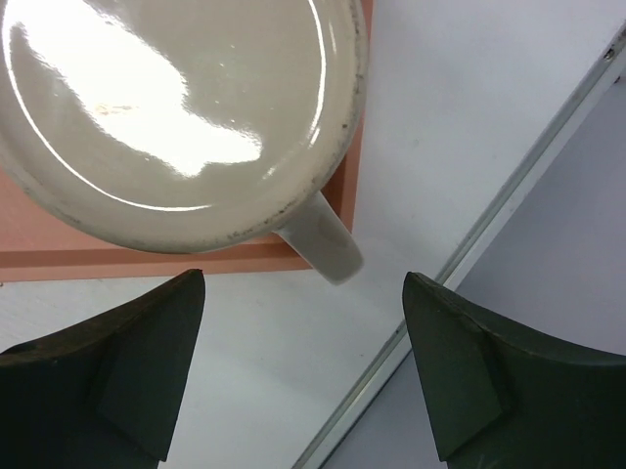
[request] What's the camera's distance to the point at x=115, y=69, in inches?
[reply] 2.7 inches
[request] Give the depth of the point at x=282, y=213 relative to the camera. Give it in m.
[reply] 0.077 meters
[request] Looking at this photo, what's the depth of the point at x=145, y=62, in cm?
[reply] 6.8 centimeters
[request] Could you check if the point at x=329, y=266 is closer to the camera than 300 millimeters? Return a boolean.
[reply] true
